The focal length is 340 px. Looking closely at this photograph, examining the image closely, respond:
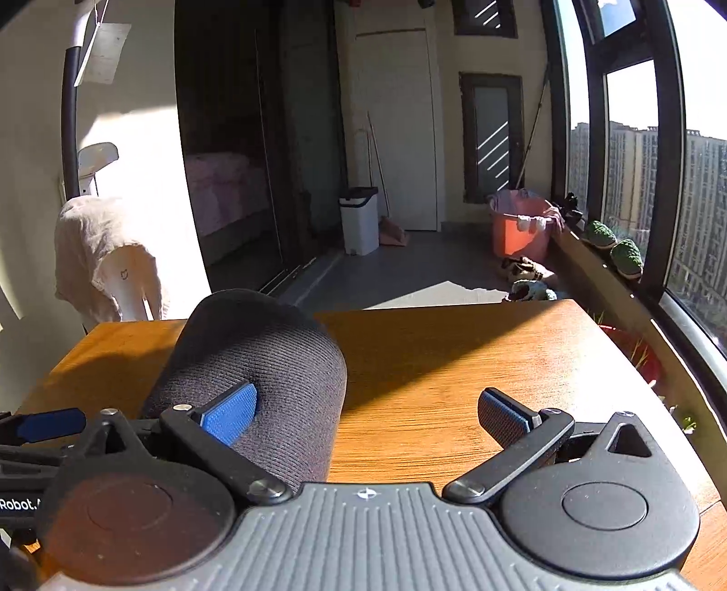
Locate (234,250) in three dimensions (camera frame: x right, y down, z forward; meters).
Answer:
(-0.838, -0.370, 1.999)

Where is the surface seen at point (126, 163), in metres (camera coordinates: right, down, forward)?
(-0.575, -0.348, 0.601)

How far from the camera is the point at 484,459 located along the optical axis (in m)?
0.177

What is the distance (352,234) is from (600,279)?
1398 millimetres

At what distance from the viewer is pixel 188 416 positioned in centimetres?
8.4

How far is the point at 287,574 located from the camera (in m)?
0.036

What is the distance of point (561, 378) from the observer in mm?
227

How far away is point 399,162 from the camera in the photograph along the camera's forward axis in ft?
7.258

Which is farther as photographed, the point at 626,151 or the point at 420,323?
the point at 626,151

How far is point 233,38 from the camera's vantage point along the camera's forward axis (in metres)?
1.191

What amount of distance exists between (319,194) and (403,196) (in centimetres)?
60.3

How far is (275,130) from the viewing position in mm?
1438

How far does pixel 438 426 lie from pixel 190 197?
1836 mm

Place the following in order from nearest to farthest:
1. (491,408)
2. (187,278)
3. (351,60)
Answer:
(491,408) → (187,278) → (351,60)

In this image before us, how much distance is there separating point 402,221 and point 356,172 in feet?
1.592

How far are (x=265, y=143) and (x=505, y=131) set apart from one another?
5.295 feet

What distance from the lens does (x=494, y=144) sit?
6.773ft

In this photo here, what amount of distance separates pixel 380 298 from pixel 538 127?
66.88 inches

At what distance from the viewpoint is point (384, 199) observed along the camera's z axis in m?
2.333

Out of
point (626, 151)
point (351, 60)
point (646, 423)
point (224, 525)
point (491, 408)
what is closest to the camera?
point (224, 525)

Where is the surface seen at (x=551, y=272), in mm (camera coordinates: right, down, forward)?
(903, -180, 1475)

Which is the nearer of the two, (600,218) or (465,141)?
(600,218)

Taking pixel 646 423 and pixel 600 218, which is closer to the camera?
pixel 646 423
